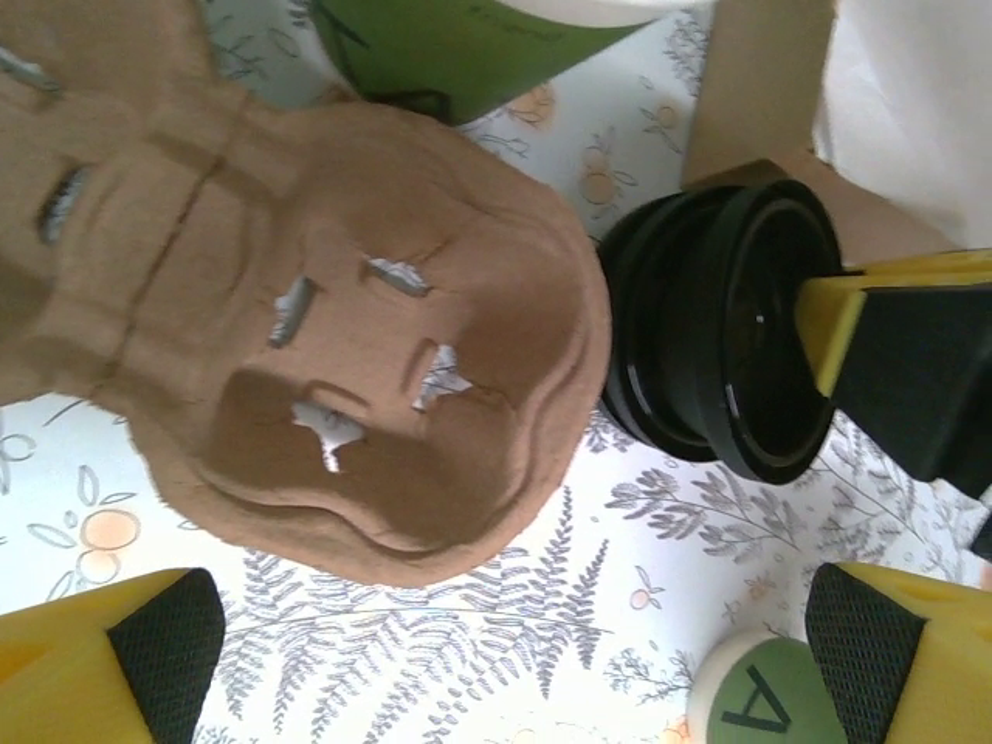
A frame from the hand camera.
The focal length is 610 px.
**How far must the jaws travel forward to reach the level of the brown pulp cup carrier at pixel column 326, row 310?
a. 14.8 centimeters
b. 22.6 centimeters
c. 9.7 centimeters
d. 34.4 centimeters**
c

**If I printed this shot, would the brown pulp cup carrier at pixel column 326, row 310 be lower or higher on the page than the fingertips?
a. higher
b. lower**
a

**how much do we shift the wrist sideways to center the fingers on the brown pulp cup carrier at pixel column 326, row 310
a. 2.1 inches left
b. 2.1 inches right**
a

